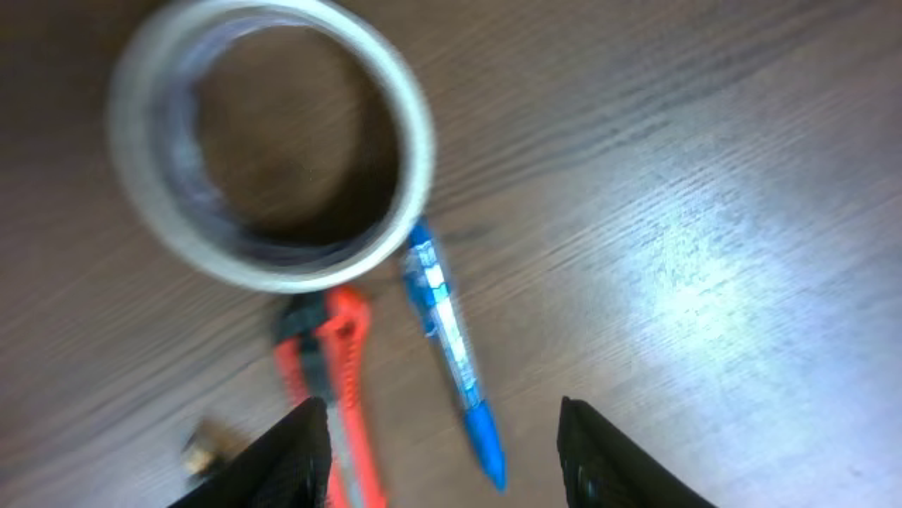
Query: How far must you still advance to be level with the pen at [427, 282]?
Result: Something like 8.6cm.
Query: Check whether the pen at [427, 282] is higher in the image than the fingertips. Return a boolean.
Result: True.
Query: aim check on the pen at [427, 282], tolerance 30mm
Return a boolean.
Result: True
